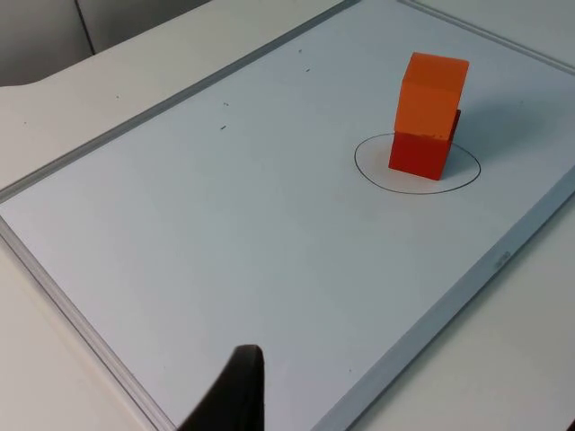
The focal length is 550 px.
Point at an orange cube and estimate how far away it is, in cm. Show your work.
Location: (431, 94)
Opposite edges: (424, 136), (438, 56)
Size in pixels = sqrt((438 - 424)^2 + (136 - 56)^2) = 81 px
Physical size ≈ 6.8 cm
Depth = focal length * physical size / size in pixels = 550 * 6.8 / 81 = 46.2 cm
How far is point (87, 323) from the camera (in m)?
0.442
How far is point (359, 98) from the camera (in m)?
0.618
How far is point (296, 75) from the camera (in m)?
0.653
